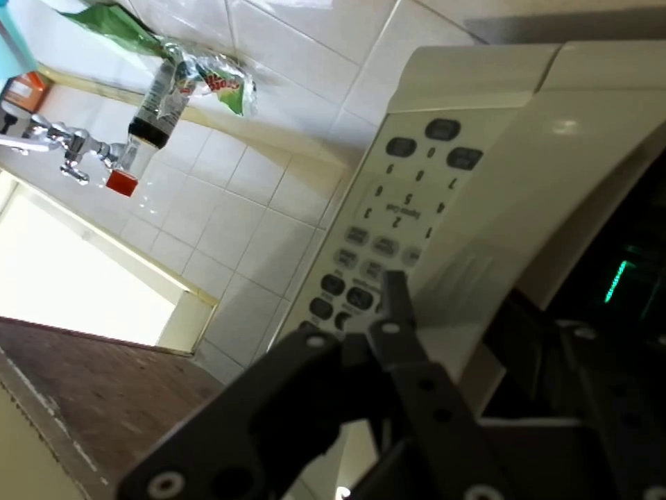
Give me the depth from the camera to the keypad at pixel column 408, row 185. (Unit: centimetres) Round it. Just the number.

23

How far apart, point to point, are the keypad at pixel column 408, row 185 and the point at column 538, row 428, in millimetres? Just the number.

148

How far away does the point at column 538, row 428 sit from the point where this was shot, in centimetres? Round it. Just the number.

9

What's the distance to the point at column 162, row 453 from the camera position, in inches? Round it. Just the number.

3

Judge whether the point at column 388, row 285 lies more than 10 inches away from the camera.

Nope

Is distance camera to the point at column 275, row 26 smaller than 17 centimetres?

Nope

